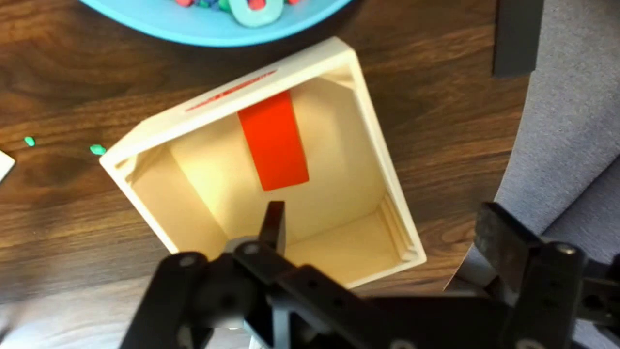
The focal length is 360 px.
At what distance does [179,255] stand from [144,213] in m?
0.09

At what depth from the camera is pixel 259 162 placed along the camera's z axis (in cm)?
22.3

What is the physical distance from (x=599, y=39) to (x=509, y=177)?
38.7cm

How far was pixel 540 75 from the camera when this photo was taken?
2.885 ft

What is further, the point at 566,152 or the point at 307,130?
the point at 566,152

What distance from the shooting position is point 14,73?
21.1 cm

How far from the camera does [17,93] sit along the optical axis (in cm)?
21.6

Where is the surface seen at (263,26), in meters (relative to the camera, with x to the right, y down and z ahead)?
(-0.021, -0.063, 0.150)

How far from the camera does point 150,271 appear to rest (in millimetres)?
281

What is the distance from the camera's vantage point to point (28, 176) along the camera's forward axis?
24.0 cm

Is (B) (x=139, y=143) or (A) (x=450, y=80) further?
(A) (x=450, y=80)

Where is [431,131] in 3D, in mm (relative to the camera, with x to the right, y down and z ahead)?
(80, -30, 240)

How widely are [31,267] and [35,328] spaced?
6.9cm

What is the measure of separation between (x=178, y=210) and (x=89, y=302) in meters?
0.15

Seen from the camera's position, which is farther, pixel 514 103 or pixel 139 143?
pixel 514 103

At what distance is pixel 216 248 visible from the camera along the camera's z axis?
24.4 centimetres

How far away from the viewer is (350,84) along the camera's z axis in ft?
0.53

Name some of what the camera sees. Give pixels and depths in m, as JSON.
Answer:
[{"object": "orange block", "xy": [275, 146], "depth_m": 0.218}]
